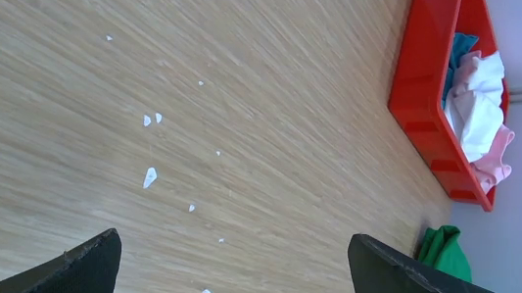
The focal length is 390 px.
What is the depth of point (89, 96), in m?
0.247
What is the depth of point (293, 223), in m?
0.419
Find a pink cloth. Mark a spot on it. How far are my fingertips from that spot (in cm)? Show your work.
Where the fingertips would meet: pixel (237, 240), depth ≈ 14.9 cm
Pink cloth: pixel (490, 170), depth ≈ 72.5 cm
Ahead = object depth − fingertip depth = 72.5 − 14.9 = 57.6 cm
Right of the fingertips ≈ 46.9 cm
Down from the fingertips ≈ -6.1 cm
Distance = √(ahead² + right² + down²) = √(57.6² + 46.9² + (-6.1)²) = 74.5 cm
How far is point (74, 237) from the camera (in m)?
0.245
